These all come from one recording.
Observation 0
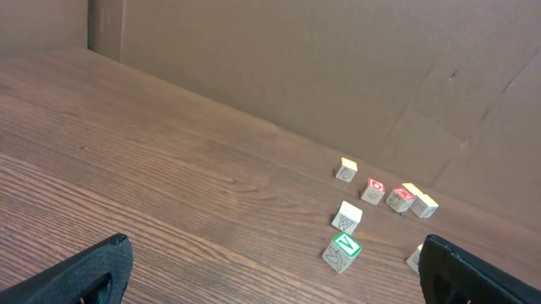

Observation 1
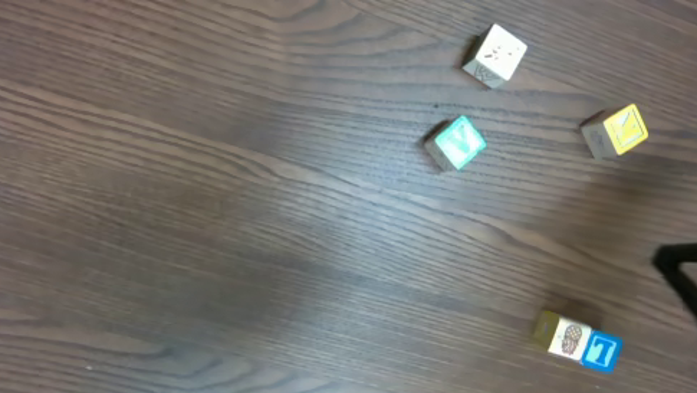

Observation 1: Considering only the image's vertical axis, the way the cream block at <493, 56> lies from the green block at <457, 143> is up.
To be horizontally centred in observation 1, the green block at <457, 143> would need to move left.
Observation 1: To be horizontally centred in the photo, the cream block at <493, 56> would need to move left.
